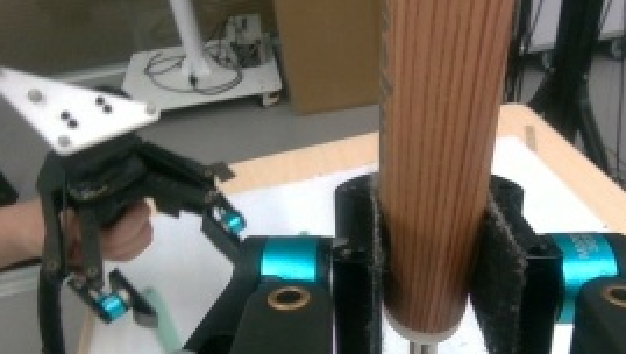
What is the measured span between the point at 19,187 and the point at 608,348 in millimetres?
2132

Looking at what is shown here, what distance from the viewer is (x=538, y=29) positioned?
1986mm

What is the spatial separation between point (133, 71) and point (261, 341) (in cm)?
253.5

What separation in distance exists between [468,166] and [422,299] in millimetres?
27

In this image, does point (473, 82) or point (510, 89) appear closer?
point (473, 82)

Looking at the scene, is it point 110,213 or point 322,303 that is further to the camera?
point 110,213

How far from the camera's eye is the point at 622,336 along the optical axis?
0.06 m

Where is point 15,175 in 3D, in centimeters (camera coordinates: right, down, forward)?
(-107.2, -0.1, 197.2)

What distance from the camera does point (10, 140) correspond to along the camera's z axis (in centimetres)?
220.5

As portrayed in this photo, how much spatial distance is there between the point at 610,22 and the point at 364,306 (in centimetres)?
250.0

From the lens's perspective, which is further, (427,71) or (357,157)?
(357,157)

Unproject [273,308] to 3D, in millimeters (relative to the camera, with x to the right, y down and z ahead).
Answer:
(-5, 17, 66)

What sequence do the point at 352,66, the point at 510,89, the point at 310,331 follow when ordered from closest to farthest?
the point at 310,331, the point at 510,89, the point at 352,66

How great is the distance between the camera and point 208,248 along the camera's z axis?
0.55 m

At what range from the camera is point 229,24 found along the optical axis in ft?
7.84

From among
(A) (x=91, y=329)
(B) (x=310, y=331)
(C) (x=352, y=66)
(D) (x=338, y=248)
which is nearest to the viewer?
(B) (x=310, y=331)

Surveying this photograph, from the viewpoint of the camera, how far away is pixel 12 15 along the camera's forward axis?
96.54 inches

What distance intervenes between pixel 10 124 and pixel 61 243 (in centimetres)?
231.6

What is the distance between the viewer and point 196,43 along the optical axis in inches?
86.92

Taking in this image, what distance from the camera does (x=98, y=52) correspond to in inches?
102.43

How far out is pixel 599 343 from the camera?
2.28 inches

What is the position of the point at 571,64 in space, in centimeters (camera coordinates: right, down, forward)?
(68.2, -29.9, 127.4)

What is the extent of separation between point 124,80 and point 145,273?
1.99 metres
